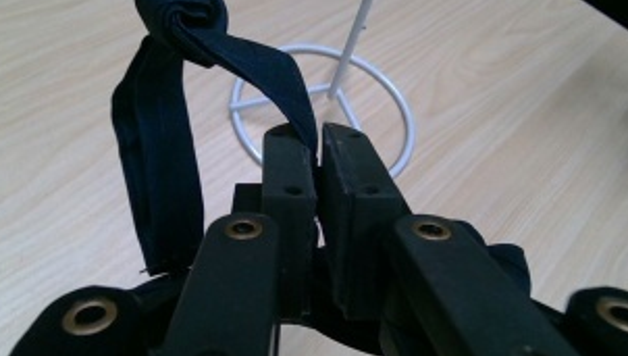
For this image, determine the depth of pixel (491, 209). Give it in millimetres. 329
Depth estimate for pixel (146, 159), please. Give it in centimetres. 11.6
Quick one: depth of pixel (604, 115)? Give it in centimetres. 41.9
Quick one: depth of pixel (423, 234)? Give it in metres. 0.077
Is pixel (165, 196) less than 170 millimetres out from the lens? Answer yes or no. Yes.
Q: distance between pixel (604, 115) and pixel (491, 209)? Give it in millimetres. 179
